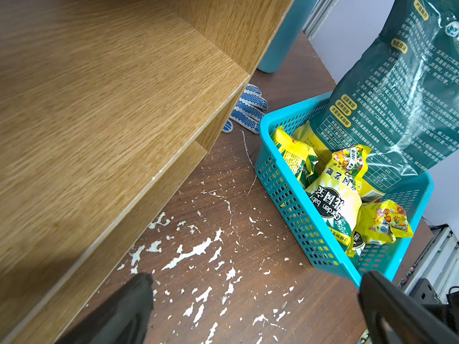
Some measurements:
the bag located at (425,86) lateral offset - 24.4 cm right
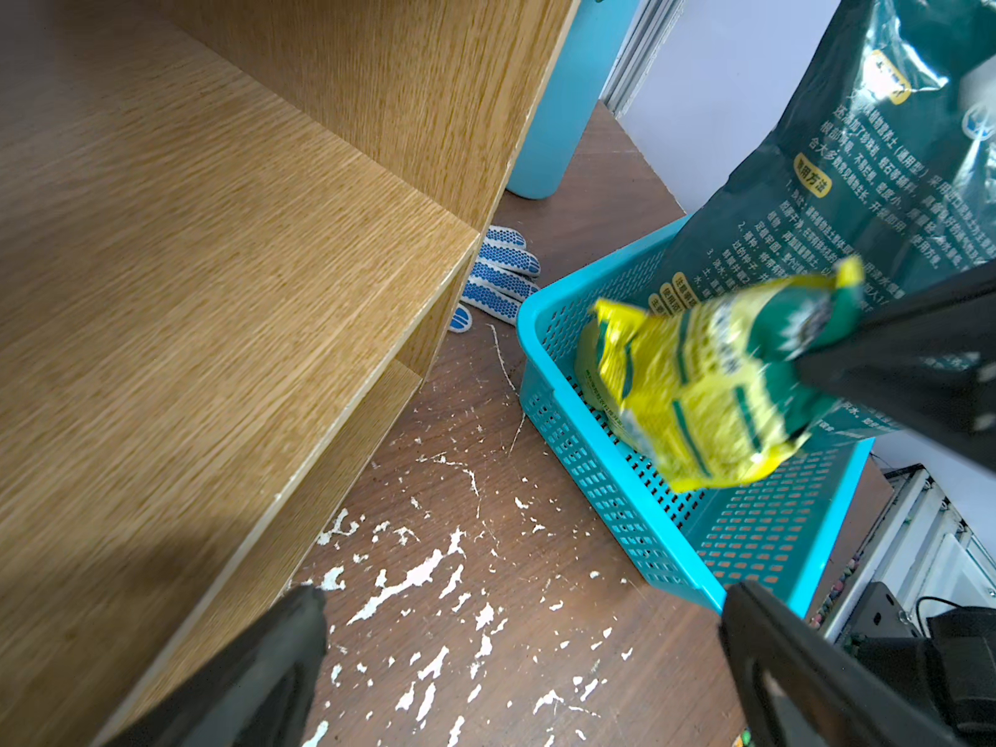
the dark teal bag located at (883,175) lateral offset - 19.9 cm right
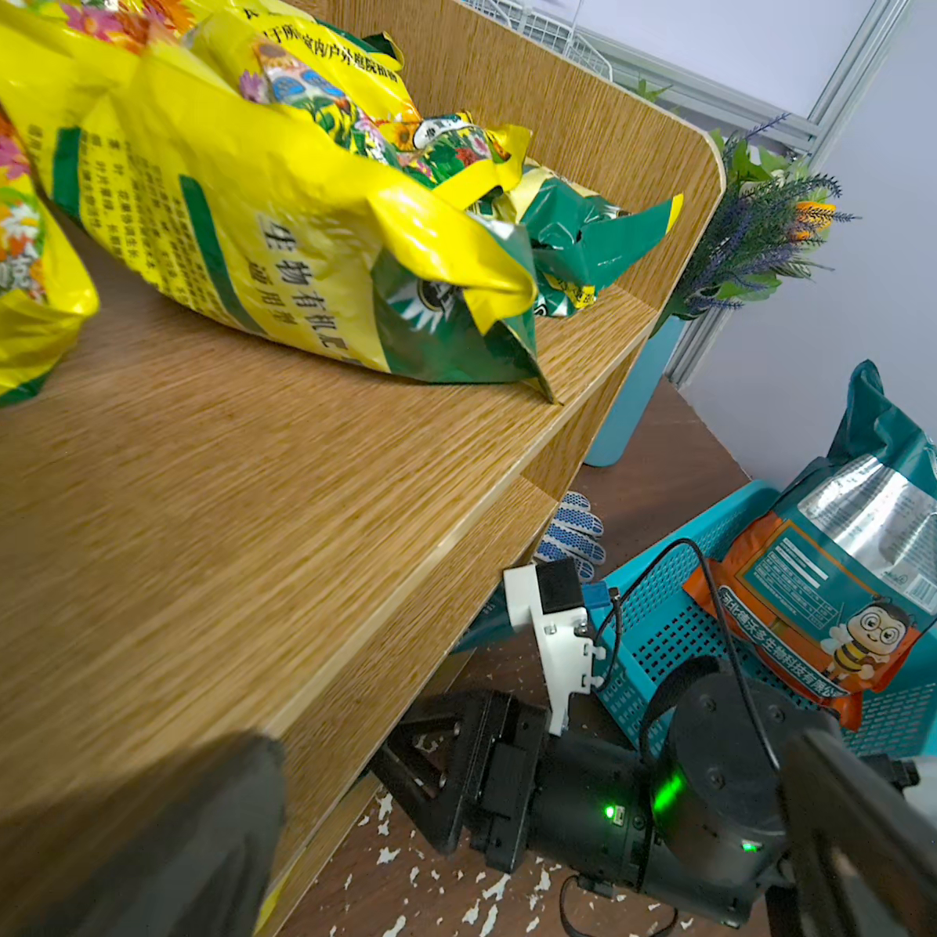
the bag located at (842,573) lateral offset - 27.2 cm right
